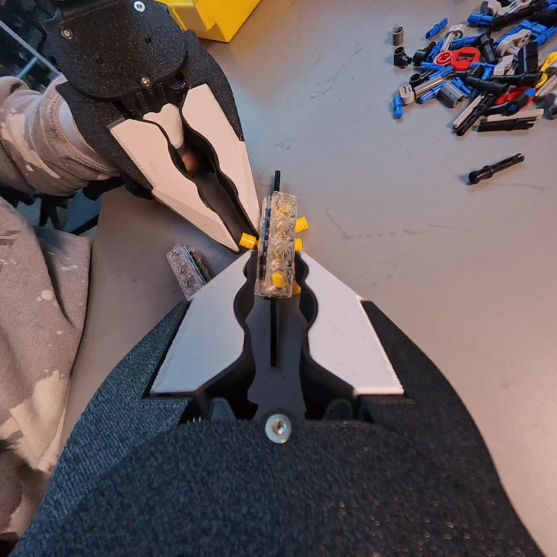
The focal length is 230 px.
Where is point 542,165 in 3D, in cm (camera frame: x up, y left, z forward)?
(6.0, -13.9, 12.4)

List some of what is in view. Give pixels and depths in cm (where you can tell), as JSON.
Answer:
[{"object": "single black pin", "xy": [495, 168], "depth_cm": 12.7}, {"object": "yellow box", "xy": [217, 14], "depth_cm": 27.9}, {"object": "loose clear brick", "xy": [186, 271]}, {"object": "thin black axle", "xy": [274, 334], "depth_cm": 15.6}]

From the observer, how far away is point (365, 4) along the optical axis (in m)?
0.217

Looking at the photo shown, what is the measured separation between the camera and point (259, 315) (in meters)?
0.172

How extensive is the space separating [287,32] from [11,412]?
45.7cm

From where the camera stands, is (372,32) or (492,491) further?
(372,32)

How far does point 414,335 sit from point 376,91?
0.612 ft

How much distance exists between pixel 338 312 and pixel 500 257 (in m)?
0.099

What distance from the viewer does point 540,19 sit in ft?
0.460

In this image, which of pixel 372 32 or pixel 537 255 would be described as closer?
pixel 537 255

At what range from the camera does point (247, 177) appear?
159 millimetres

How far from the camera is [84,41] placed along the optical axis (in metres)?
0.131

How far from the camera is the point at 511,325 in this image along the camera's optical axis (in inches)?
4.36

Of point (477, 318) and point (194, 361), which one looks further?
point (477, 318)

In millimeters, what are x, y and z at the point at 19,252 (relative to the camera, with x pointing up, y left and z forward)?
(24, 242, 218)

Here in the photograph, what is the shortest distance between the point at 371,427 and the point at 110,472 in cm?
5.4

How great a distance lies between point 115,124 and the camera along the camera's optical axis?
139mm

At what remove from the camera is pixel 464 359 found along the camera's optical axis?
0.115 metres
